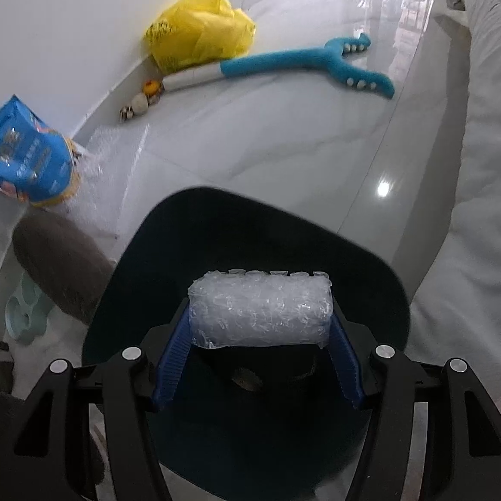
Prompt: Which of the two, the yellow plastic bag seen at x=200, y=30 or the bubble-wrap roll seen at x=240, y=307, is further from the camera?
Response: The yellow plastic bag

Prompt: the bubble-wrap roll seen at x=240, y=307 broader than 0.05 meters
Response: Nope

